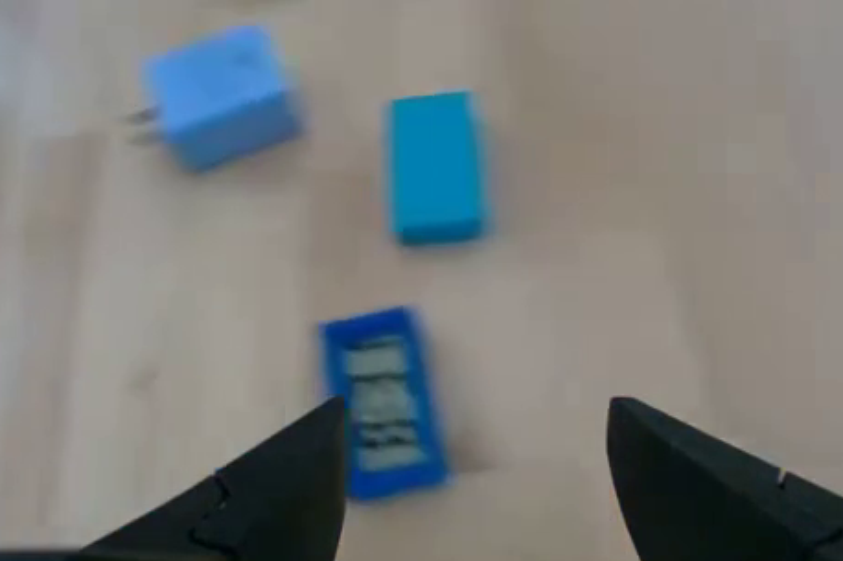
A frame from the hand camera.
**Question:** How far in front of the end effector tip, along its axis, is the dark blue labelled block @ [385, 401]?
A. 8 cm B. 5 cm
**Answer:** A

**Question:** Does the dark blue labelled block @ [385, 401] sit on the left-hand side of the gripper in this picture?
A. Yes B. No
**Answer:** A

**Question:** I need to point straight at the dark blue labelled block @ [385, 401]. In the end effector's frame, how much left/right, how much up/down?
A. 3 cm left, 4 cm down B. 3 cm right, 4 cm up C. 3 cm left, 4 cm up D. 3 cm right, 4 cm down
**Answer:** A

